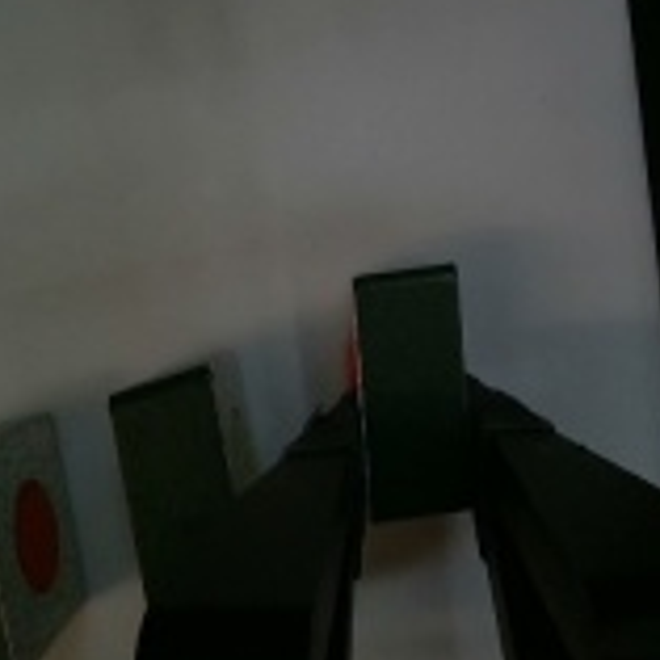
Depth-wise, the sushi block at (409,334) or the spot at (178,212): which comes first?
sushi block at (409,334)

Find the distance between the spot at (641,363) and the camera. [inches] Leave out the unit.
6.3

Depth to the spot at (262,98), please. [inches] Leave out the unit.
6.3

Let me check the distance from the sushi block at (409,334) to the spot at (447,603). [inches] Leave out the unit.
2.7

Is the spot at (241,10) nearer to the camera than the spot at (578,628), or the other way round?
spot at (578,628)

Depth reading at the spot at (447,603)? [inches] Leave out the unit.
6.4

